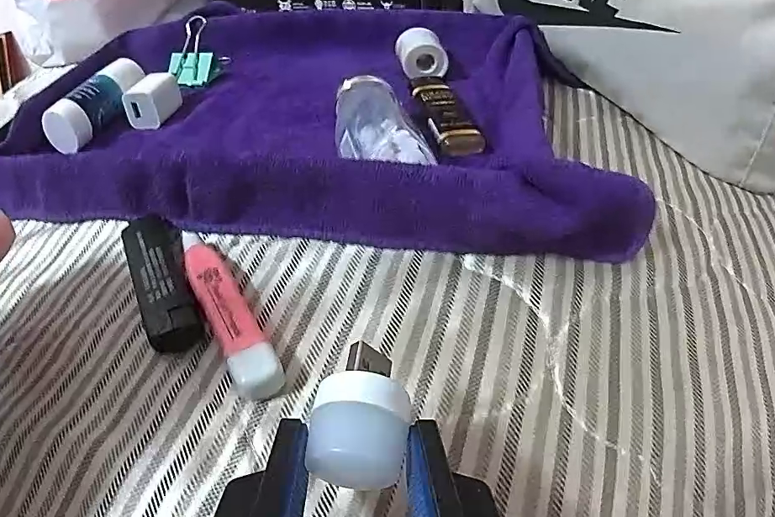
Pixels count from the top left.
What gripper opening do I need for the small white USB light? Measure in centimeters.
2.2 cm

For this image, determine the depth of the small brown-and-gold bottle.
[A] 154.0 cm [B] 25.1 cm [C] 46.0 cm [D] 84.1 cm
[B]

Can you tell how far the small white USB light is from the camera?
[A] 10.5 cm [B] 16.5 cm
[A]

